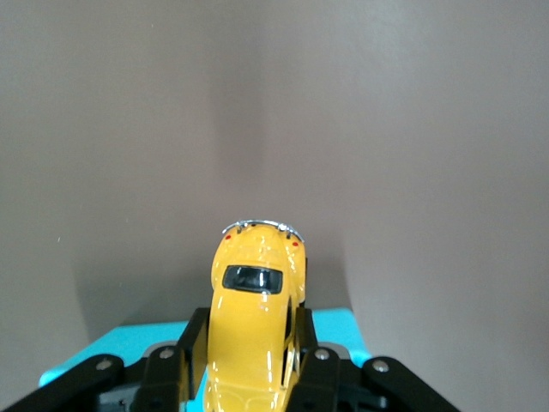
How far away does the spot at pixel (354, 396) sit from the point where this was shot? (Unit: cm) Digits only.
10.4
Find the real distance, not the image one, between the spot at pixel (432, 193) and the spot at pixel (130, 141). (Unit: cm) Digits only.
33.1
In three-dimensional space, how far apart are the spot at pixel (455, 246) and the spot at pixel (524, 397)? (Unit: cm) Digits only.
19.0
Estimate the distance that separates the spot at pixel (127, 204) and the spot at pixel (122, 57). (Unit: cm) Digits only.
16.2
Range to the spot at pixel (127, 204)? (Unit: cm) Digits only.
38.5
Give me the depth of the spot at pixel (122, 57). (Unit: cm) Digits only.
35.6
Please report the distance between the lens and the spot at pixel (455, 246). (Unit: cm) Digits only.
34.5
